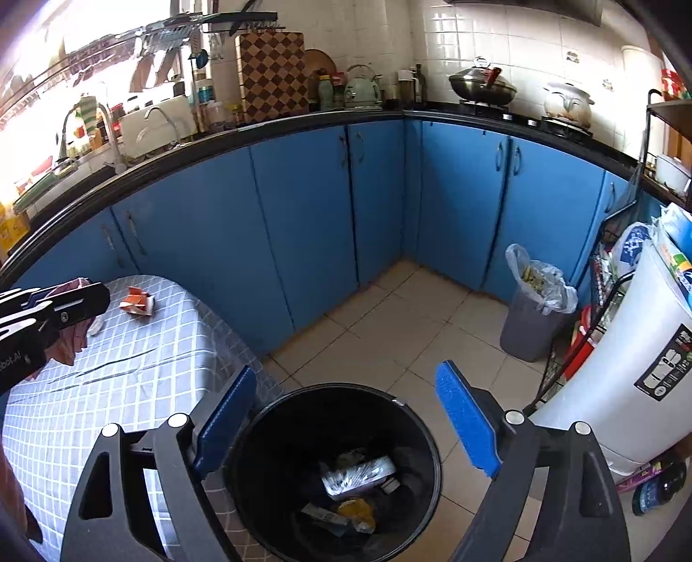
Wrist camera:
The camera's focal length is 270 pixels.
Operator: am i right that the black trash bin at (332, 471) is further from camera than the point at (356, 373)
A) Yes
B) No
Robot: B) No
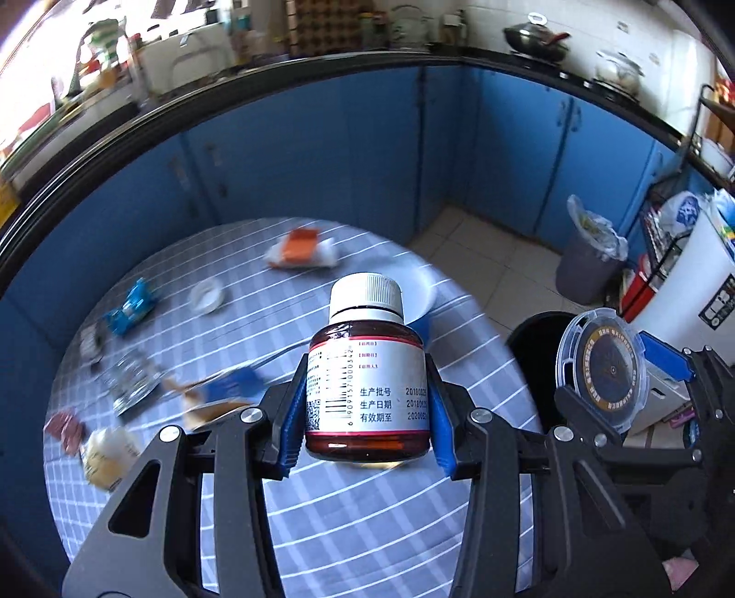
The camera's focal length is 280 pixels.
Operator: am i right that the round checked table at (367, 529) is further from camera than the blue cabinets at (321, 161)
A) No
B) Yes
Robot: A) No
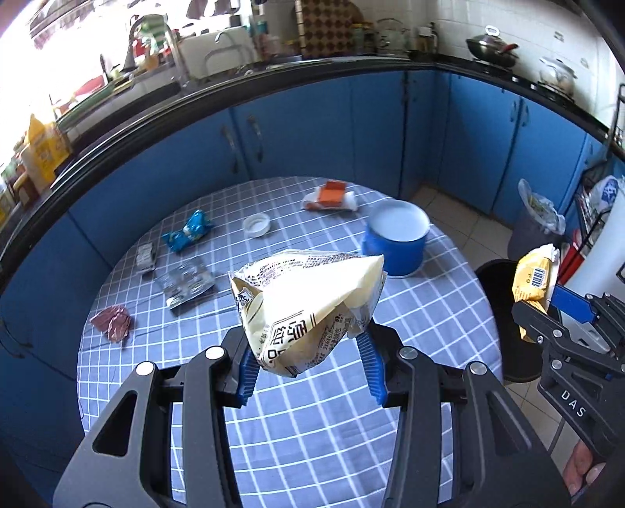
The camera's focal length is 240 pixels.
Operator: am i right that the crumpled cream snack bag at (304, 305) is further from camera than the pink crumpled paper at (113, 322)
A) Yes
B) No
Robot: B) No
